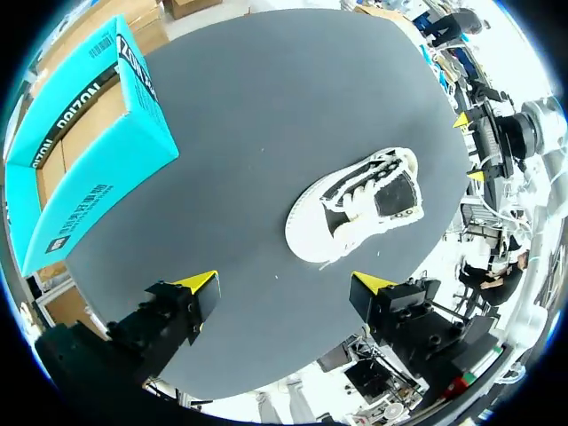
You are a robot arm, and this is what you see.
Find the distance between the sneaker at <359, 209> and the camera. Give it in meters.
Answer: It's 0.203m away.
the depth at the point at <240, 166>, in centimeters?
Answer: The point at <240, 166> sits about 24.6cm away.
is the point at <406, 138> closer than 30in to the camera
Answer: yes
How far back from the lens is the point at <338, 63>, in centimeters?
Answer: Roughly 27.7cm.
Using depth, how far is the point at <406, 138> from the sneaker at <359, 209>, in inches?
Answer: Best guess: 10.3in.
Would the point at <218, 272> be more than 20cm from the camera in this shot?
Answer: yes
